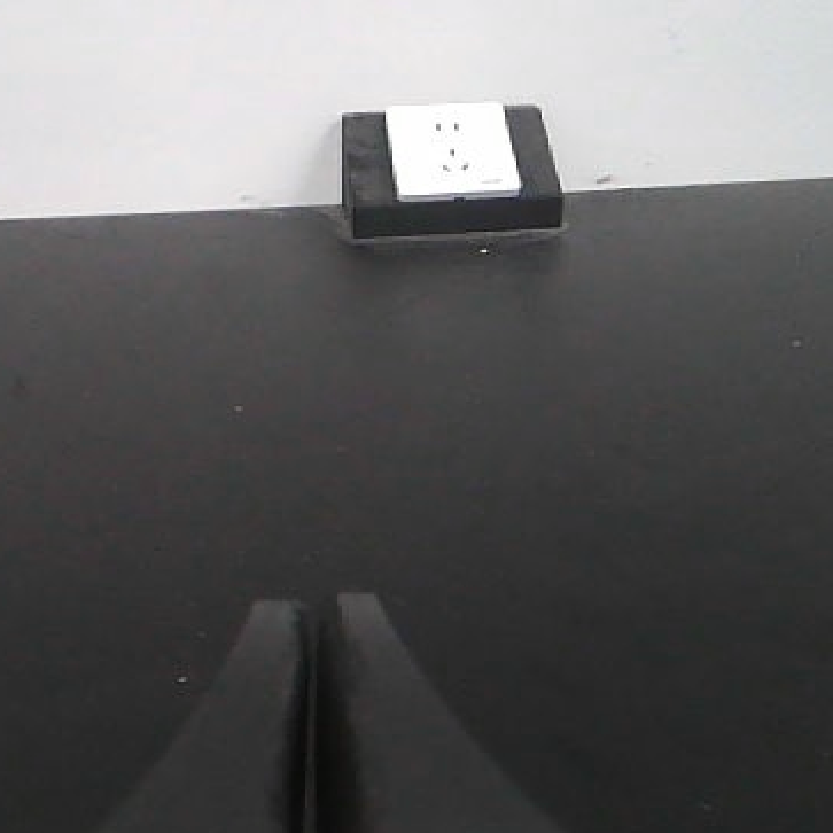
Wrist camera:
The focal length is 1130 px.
(1) What's the actual width across the wall socket near (453, 152) in inches?
Solution: ~3.5in.
(2) Report the depth value at the wall socket near (453, 152). Give it in inches.
Solution: ~31.8in.
